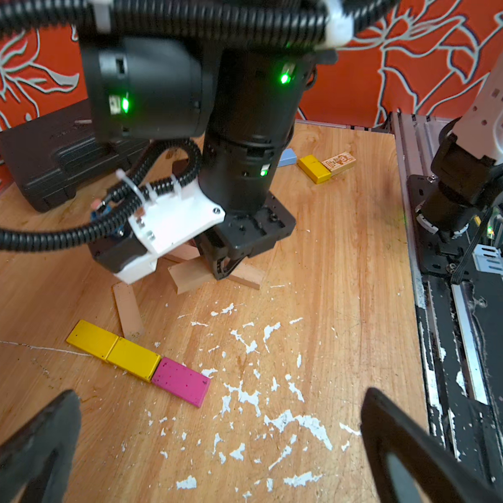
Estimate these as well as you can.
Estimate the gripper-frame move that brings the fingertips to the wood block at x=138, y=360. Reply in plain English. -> Shift 9.6 cm to the left, 17.7 cm down and 17.5 cm forward.
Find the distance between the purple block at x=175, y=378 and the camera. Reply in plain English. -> 31.8 cm.
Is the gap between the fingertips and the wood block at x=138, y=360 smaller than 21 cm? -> nope
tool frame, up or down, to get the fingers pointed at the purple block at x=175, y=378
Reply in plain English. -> It's down in the gripper's frame.
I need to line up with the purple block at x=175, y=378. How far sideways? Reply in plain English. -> Estimate: 5.1 cm to the left.
